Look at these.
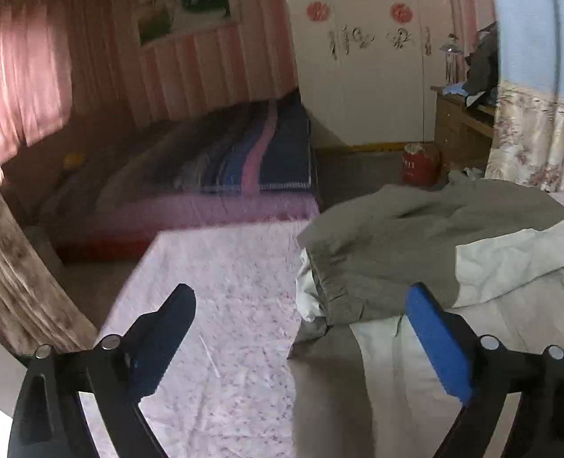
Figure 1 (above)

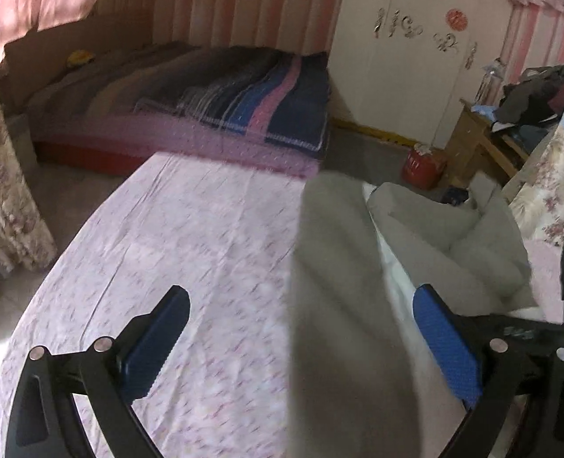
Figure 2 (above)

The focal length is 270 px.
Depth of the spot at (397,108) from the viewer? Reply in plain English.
Relative to the camera, the spot at (397,108) sits at a depth of 2.18m.

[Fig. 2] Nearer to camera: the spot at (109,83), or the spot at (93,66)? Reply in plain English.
Looking at the spot at (109,83) and the spot at (93,66), what sits nearer the lens is the spot at (109,83).

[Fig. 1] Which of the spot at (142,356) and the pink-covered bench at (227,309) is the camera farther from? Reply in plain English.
Of the spot at (142,356) and the pink-covered bench at (227,309), the one farther from the camera is the pink-covered bench at (227,309).

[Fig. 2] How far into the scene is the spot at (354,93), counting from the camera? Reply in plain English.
The spot at (354,93) appears at a camera distance of 2.18m.

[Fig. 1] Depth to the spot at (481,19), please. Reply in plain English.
The camera depth at the spot at (481,19) is 1.37m.

